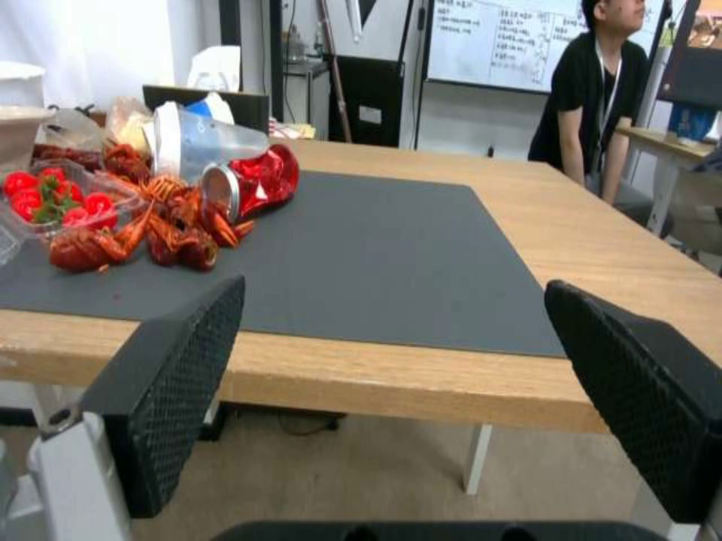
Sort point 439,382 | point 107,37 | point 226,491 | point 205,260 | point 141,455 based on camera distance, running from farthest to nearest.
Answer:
point 226,491 > point 107,37 > point 205,260 > point 439,382 > point 141,455

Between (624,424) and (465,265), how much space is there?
0.321 meters

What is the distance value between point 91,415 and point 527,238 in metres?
0.513

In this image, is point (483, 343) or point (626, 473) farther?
point (626, 473)

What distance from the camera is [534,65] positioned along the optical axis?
244.1cm

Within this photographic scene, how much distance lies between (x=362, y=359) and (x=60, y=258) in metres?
0.263

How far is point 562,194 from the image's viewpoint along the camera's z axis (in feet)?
2.235

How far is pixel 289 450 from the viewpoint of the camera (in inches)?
45.45

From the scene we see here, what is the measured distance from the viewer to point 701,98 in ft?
3.555

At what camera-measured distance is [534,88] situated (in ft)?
8.183

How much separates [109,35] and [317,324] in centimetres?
79.7

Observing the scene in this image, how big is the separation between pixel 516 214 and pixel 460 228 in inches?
5.31

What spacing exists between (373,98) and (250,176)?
2.429m

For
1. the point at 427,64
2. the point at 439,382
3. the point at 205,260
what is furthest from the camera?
the point at 427,64

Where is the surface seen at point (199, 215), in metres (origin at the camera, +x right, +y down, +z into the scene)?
(-0.171, -0.044, 0.384)

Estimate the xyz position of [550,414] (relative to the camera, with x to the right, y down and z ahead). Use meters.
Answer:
(0.133, 0.076, 0.255)

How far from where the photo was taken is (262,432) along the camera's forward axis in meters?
1.195

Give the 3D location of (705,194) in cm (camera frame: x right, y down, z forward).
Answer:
(106.9, -17.7, 112.2)

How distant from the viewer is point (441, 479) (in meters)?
1.120

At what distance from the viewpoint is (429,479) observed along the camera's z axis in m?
1.116

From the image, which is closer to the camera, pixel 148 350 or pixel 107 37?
pixel 148 350

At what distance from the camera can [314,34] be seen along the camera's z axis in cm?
256.5
